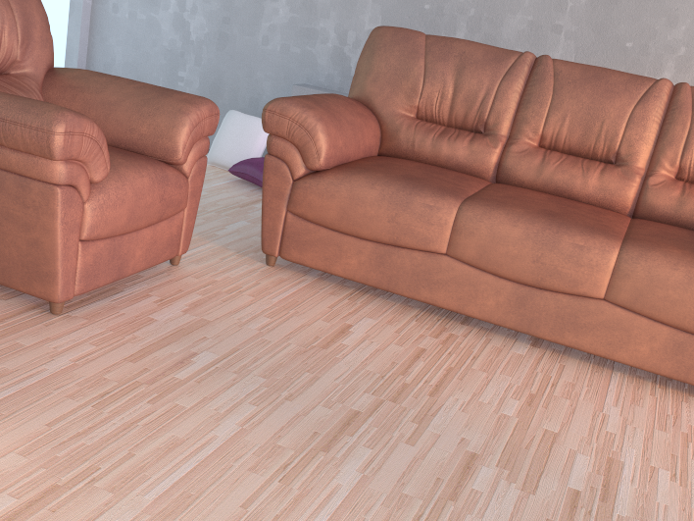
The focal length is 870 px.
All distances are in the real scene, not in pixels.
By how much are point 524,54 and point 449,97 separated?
0.36 m

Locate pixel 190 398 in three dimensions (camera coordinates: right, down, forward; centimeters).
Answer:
(-41, 36, 225)

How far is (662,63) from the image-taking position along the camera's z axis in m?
4.41

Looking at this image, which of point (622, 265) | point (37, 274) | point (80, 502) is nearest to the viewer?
point (80, 502)

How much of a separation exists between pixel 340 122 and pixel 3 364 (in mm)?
1705

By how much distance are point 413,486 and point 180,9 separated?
3.97 meters

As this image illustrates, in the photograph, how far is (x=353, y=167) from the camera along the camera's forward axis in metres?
3.37

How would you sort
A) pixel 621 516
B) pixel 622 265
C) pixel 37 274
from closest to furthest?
1. pixel 621 516
2. pixel 37 274
3. pixel 622 265

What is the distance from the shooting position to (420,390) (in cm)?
259

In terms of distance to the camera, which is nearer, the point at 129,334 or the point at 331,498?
the point at 331,498

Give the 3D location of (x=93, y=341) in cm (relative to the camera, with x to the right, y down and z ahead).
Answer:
(-73, 23, 246)

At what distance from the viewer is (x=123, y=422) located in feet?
6.75

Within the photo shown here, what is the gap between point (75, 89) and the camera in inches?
123

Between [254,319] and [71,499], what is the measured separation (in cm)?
121

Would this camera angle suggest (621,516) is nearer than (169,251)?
Yes

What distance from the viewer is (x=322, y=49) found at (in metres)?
4.99

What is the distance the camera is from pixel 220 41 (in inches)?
205

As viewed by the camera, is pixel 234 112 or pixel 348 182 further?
pixel 234 112

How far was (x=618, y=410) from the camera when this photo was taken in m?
2.75

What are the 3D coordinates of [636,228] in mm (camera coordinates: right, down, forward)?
(1056, -116, 3261)

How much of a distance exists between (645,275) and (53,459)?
1984mm

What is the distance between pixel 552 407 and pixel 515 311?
52 centimetres

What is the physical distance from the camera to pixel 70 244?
2.50m
